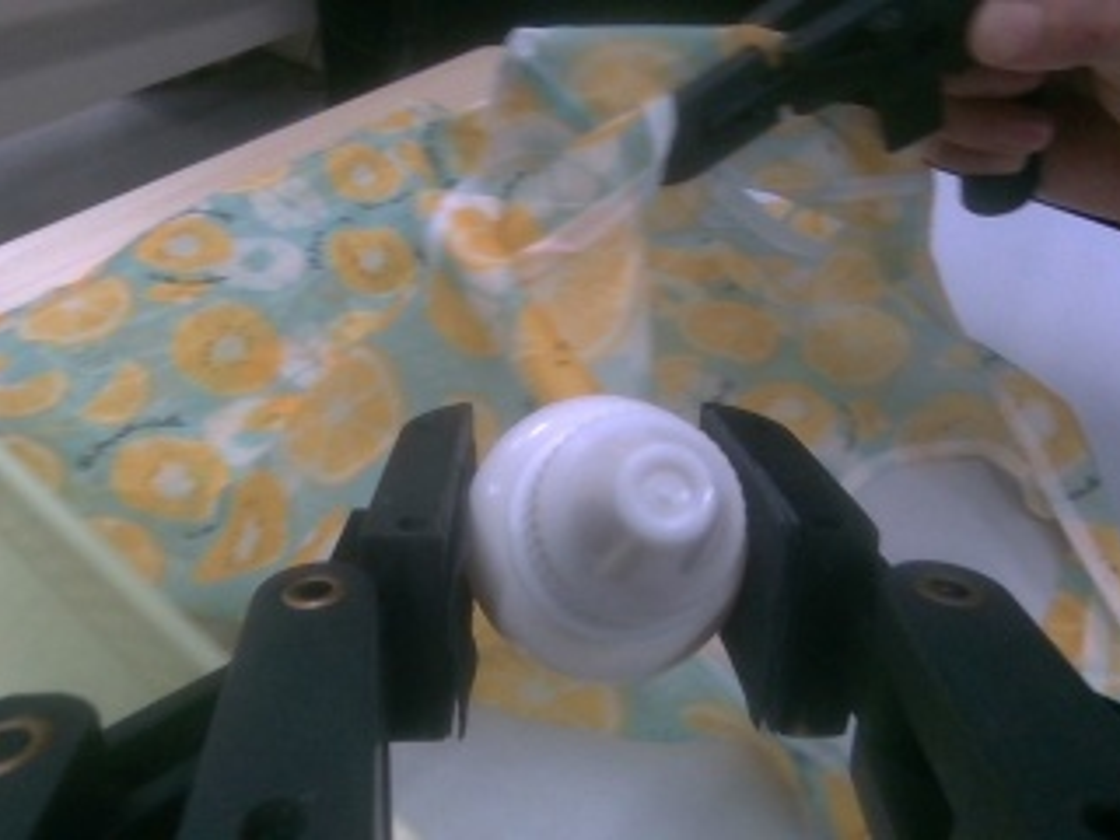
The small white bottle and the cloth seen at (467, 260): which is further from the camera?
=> The cloth.
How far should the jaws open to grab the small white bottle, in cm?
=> Roughly 2.9 cm.
